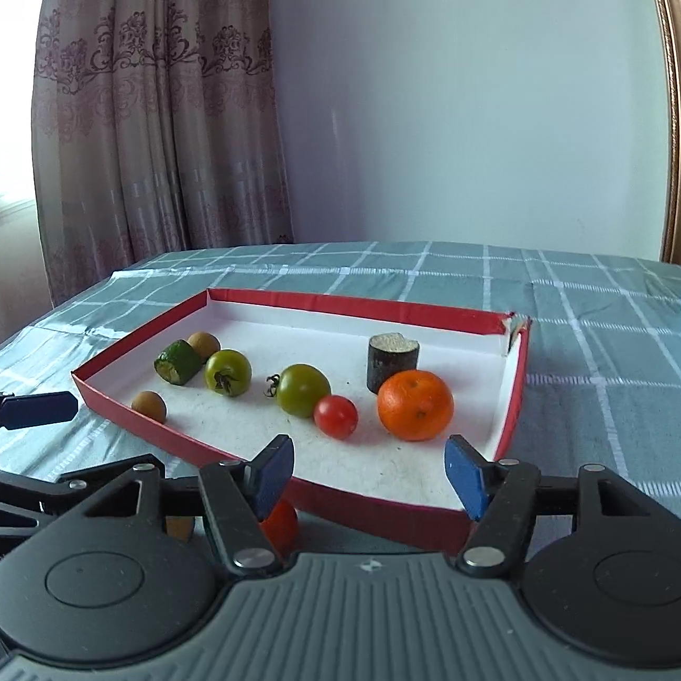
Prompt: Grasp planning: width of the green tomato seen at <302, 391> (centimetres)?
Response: 3.1 cm.

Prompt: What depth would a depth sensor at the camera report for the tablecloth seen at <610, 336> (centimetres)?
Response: 32.2 cm.

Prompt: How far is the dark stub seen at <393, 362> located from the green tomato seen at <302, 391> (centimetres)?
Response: 6.2 cm.

